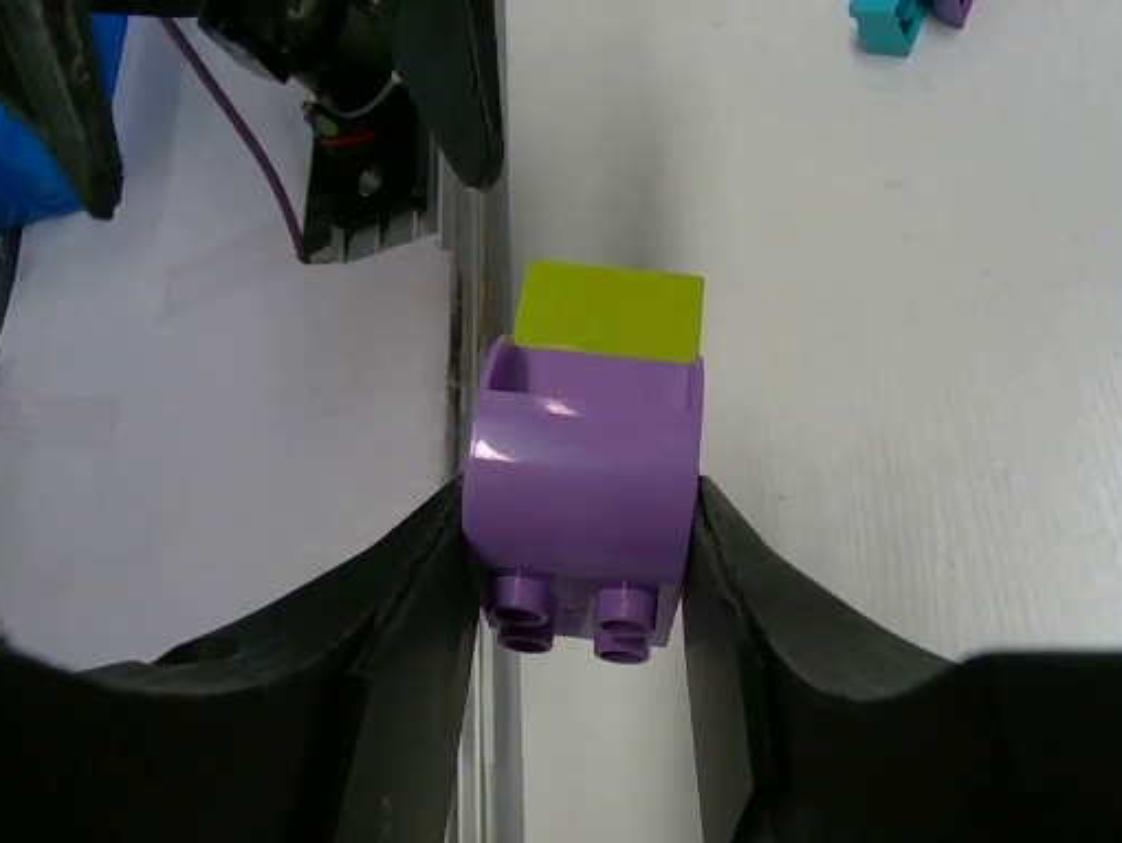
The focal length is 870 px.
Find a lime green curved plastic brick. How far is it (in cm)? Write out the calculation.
Position in the image: (612, 311)
Edges: (519, 303), (701, 320)
Size in the image = √((701 - 519)² + (320 - 303)²) = 183 px
Actual size ≈ 3.1 cm
Depth = focal length × actual size / size in the image = 870 × 3.1 / 183 = 14.7 cm
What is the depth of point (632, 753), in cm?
36.2
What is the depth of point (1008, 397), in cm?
32.9
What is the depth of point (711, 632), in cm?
9.8
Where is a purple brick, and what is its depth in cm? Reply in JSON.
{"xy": [584, 447], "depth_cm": 12.0}
